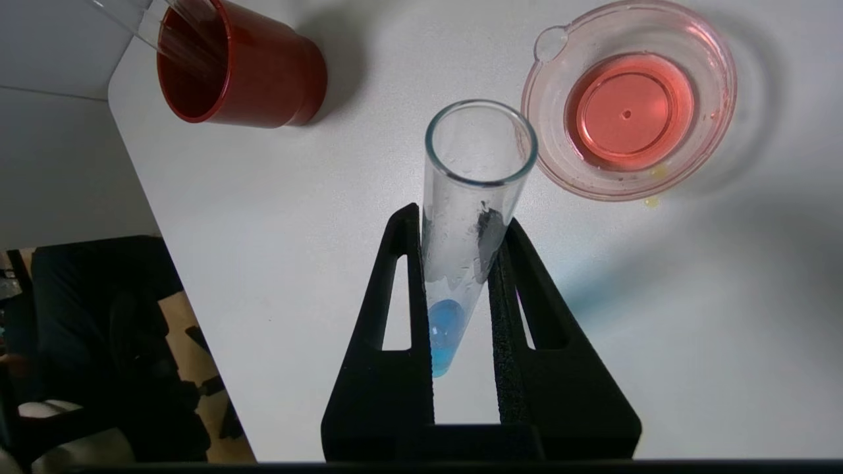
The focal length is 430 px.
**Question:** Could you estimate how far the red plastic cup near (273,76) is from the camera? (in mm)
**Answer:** 278 millimetres

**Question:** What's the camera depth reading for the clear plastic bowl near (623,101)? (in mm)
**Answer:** 229 millimetres

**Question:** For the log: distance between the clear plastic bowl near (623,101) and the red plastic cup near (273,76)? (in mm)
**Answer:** 214 millimetres

